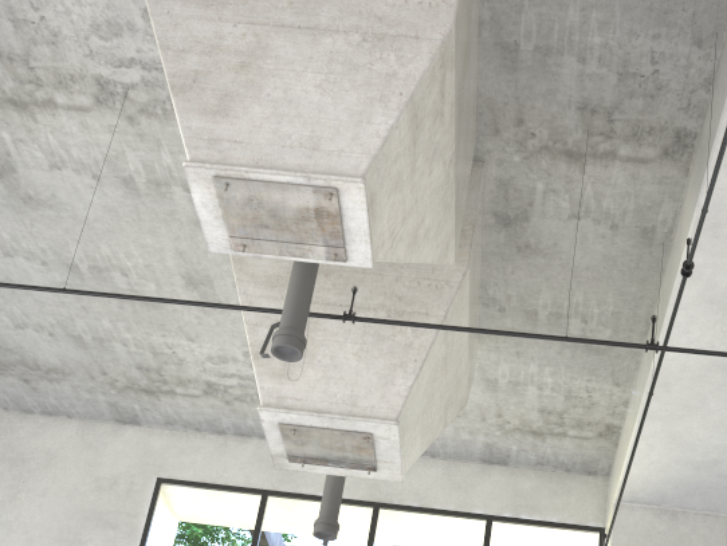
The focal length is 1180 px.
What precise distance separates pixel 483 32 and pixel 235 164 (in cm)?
335

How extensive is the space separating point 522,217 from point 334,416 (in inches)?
123

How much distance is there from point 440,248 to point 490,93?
182cm

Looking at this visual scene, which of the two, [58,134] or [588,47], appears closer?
[588,47]

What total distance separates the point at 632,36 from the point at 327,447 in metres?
4.00

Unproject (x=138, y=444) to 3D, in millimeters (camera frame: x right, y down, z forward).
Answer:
(-3030, 2302, 15959)

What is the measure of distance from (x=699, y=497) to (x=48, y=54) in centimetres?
851

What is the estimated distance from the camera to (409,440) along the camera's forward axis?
32.7 feet

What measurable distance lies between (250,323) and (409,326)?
1459mm

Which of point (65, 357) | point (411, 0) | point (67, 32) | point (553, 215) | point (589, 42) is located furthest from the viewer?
point (65, 357)

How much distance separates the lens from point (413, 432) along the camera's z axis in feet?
32.9

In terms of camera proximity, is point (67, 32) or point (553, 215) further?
point (553, 215)

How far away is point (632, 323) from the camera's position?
40.7 ft

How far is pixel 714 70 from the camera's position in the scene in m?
9.03

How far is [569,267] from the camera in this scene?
11.8 metres

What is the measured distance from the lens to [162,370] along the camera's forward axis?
14.8m

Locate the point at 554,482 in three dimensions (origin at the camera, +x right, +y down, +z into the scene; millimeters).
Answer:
(2507, 2710, 15199)

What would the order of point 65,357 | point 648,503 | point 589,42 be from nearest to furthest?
point 589,42 → point 648,503 → point 65,357

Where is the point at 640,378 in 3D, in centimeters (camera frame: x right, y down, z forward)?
(299, 112, 1262)

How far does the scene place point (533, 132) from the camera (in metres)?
10.4

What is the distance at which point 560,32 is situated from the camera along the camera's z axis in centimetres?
955

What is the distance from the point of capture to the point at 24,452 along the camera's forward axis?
16.0 metres
